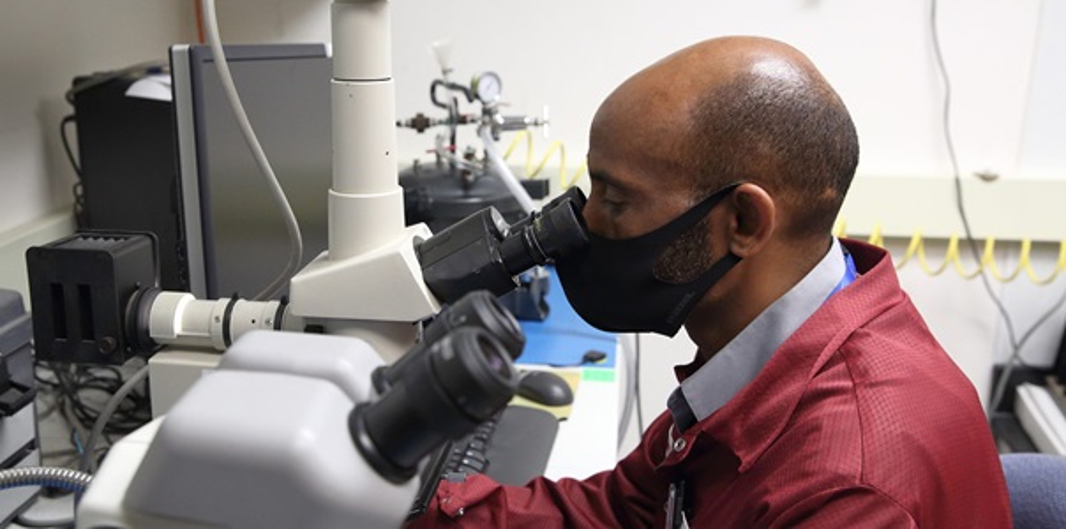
what is distance of the black face mask at (634, 281) to the camera
Measure in cm. Roughly is fine. Format: JSON -> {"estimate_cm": 116}
